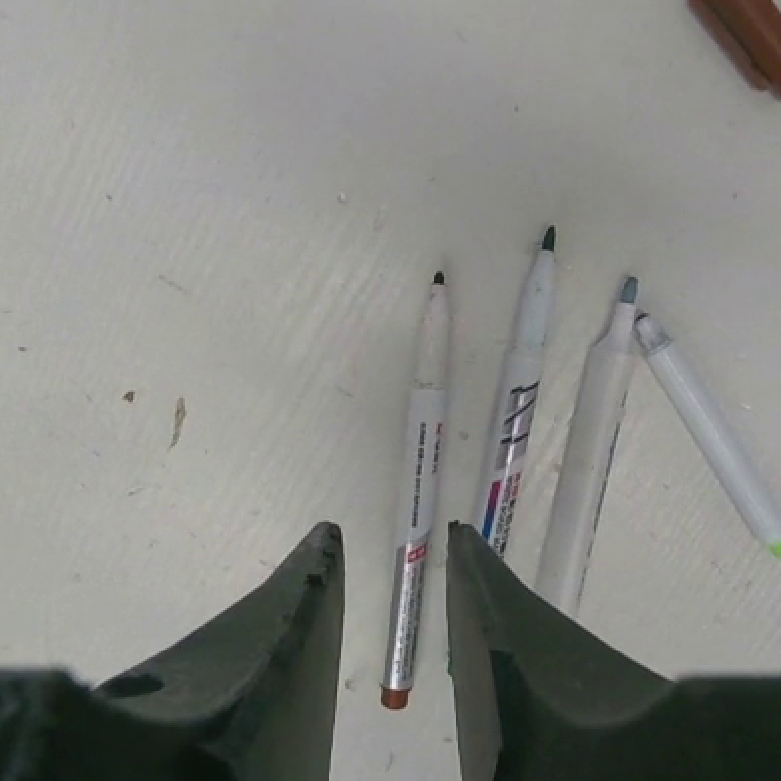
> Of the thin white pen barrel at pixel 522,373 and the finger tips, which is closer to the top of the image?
The thin white pen barrel at pixel 522,373 is nearer the top of the image than the finger tips.
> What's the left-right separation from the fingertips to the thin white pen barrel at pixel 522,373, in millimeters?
Just about 35 millimeters right.
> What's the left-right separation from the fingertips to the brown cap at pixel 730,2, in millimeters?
Just about 85 millimeters right.
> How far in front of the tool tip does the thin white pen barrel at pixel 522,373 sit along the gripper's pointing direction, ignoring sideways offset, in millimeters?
73 millimeters along the approach axis.
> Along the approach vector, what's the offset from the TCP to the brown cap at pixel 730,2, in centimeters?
About 13.3 centimeters along the axis.
